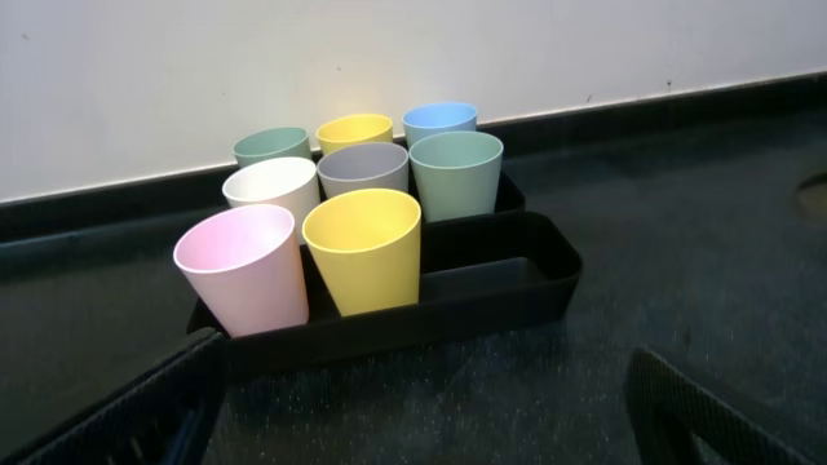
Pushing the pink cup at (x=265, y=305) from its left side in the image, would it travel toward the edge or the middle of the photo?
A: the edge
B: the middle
B
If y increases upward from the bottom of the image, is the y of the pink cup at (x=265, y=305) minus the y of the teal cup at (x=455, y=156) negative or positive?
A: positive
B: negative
B
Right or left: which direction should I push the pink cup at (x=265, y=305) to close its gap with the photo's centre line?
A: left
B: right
B
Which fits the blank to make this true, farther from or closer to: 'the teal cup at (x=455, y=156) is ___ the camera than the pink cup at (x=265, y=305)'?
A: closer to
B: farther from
B
